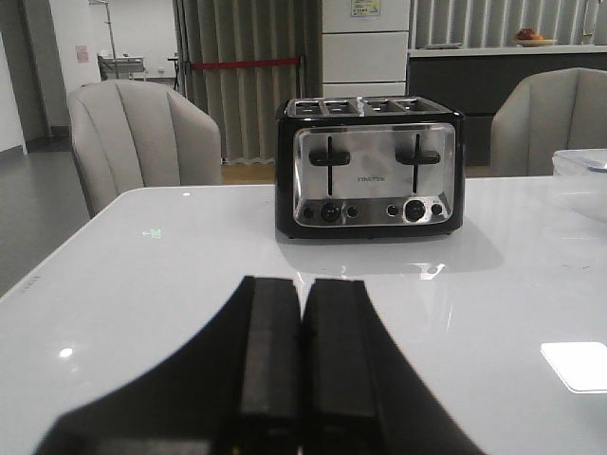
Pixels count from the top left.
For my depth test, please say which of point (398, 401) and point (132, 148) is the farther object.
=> point (132, 148)
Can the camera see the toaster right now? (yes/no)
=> yes
